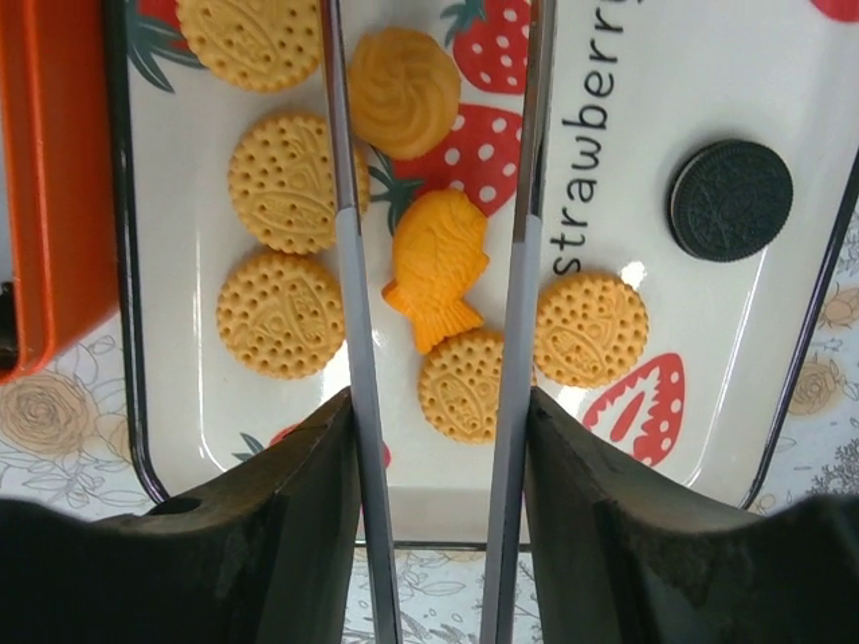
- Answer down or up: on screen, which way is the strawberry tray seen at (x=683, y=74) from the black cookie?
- up
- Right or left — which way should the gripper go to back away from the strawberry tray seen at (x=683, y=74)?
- left
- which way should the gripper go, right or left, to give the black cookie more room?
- left
